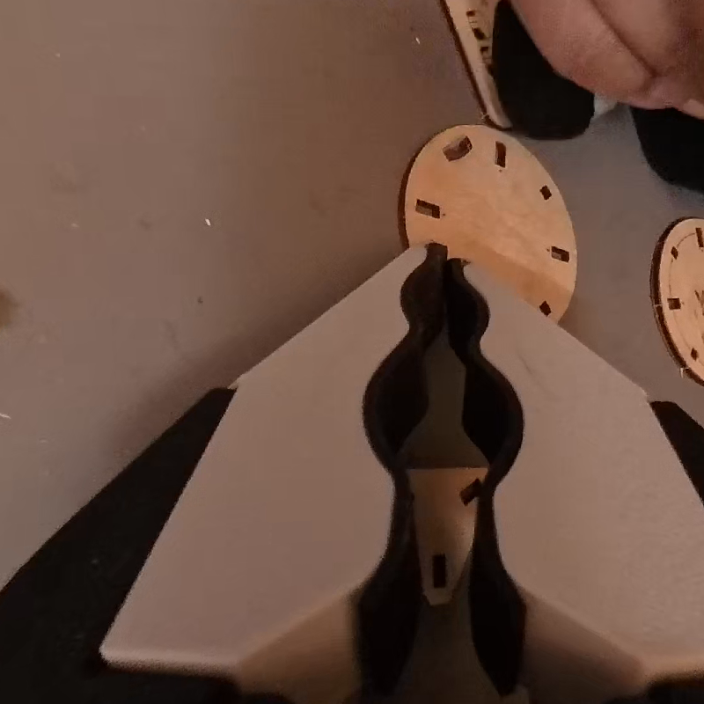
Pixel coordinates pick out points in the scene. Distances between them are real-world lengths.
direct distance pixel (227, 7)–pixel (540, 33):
0.06 metres
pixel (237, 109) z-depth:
0.14 metres
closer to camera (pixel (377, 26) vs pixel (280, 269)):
pixel (280, 269)
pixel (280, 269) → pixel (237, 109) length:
0.03 metres
